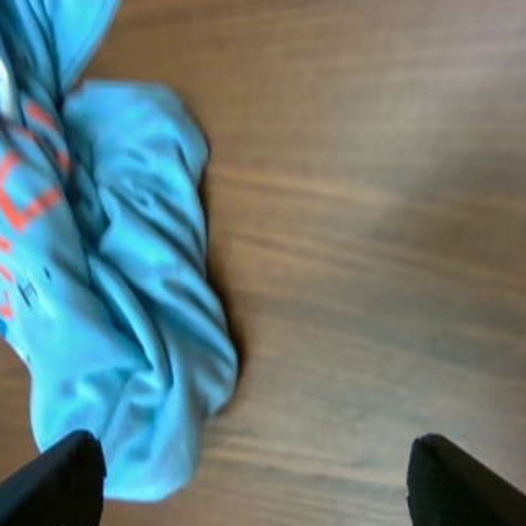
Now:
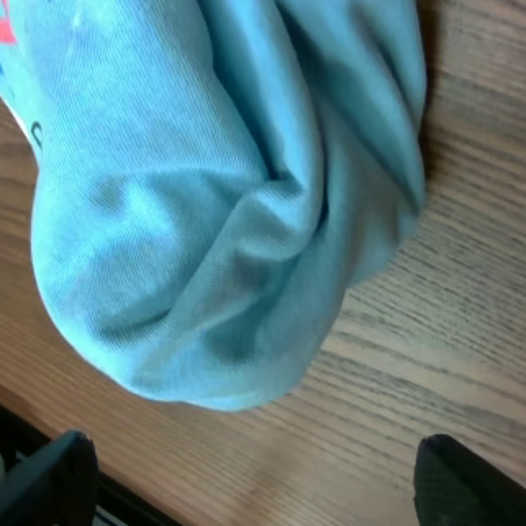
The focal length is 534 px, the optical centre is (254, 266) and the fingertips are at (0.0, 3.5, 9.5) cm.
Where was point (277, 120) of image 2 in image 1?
[140, 338]
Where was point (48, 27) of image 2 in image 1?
[30, 319]
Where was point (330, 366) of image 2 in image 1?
[227, 469]
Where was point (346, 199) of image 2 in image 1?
[181, 366]
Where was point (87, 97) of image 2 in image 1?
[47, 344]
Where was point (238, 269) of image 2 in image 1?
[132, 412]
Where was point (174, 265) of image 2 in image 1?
[102, 416]
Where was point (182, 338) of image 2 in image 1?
[113, 453]
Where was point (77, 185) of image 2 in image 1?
[51, 386]
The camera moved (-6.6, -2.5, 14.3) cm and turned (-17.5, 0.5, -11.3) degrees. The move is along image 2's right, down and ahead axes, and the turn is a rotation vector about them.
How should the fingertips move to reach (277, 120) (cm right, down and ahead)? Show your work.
Match in image 1: (140, 338)
Lens distortion: small
Corrected for the turn = (140, 338) rotated by (17.5, -0.5, 11.3) degrees = (138, 150)
Shift in x = 138 − 277 = -139 px
Pixels from centre = 138 − 254 = -116 px
Depth = (focal length × move right − pixels from centre × move ahead) ÷ shift = (534 × (-6.6) − (-116) × 14.3) ÷ (-139) = (-3524.4 − (-1658.8)) ÷ (-139) = -1865.6 ÷ (-139) = 13.4 cm
Right of the camera = (x − centre x) × depth ÷ focal length = (277 − 254) × 13.4 ÷ 534 = 0.6 cm
Down from the camera = (y − centre y) × depth ÷ focal length = (120 − 266) × 13.4 ÷ 534 = -3.7 cm
Offset = (right, down, depth) − fingertips = (0.6, -3.7, 13.4) − (0.0, 3.5, 9.5) = (0.6, -7.2, 3.9) cm
Between the fingers? no
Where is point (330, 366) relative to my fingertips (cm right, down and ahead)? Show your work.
Match in image 1: (227, 469)
Lens distortion: small
Corrected for the turn = (227, 469) rotated by (17.5, -0.5, 11.3) degrees = (203, 289)
Shift in x = 203 − 330 = -127 px
Pixels from centre = 203 − 254 = -51 px
Depth = (focal length × move right − pixels from centre × move ahead) ÷ shift = (534 × (-6.6) − (-51) × 14.3) ÷ (-127) = (-3524.4 − (-729.3)) ÷ (-127) = -2795.1 ÷ (-127) = 22.0 cm
Right of the camera = (x − centre x) × depth ÷ focal length = (330 − 254) × 22.0 ÷ 534 = 3.1 cm
Down from the camera = (y − centre y) × depth ÷ focal length = (366 − 266) × 22.0 ÷ 534 = 4.1 cm
Offset = (right, down, depth) − fingertips = (3.1, 4.1, 22.0) − (0.0, 3.5, 9.5) = (3.1, 0.6, 12.5) cm
Between the fingers? no
